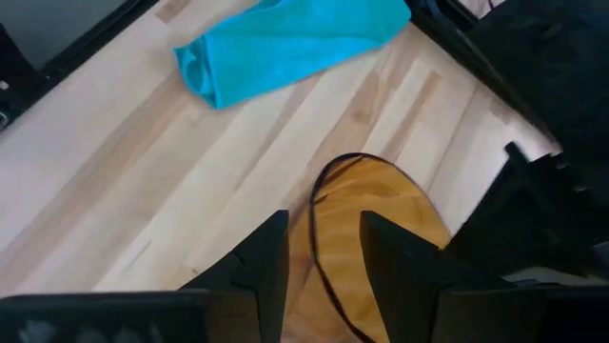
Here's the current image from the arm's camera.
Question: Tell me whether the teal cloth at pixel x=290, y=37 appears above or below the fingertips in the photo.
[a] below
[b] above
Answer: b

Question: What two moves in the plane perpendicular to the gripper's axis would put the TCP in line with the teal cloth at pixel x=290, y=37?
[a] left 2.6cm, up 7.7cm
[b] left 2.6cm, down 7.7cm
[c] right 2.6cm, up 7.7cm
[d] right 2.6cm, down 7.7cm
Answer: a

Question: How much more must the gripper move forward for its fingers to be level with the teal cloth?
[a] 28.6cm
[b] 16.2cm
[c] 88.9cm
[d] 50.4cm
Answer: a

